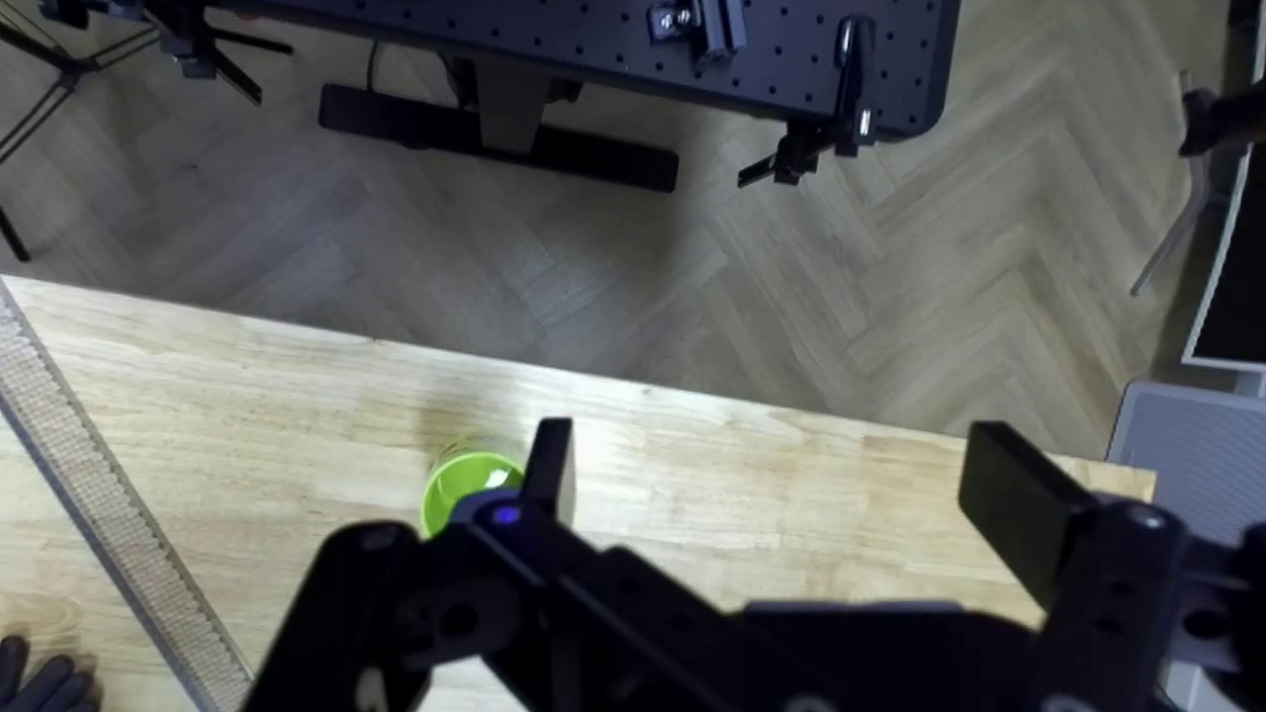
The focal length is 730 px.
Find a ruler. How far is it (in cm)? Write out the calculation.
Position in the image: (45, 416)
Edge pixels: (76, 524), (132, 487)
Apparent size = sqrt((132 - 76)^2 + (524 - 487)^2) = 67 px
True size ≈ 4.9 cm
Distance = focal length * true size / apparent size = 730 * 4.9 / 67 = 53.4 cm
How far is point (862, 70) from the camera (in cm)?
57.7
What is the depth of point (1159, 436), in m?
1.558
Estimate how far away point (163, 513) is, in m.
0.571
